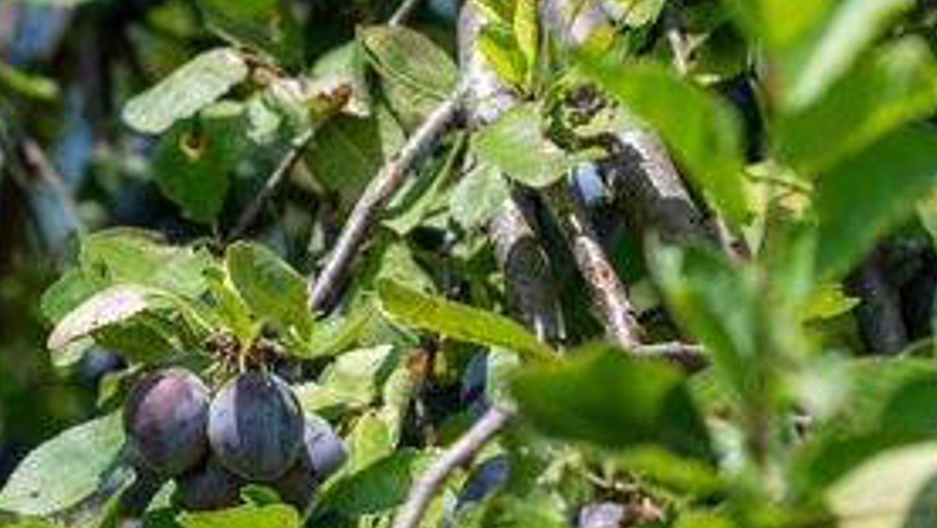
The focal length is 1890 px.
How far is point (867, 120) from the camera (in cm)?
32.7
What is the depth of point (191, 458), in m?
0.469
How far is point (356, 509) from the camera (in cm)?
45.2
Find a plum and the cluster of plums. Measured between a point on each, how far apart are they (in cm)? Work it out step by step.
Plum: pixel (255, 428), depth ≈ 45.8 cm
Cluster of plums: pixel (231, 438), depth ≈ 45.9 cm
Offset across the image ≈ 0.6 cm
Depth offset = 45.9 − 45.8 = 0.1 cm
Distance = √(offset across the image² + depth offset²) = √(0.6² + 0.1²) = 0.6 cm
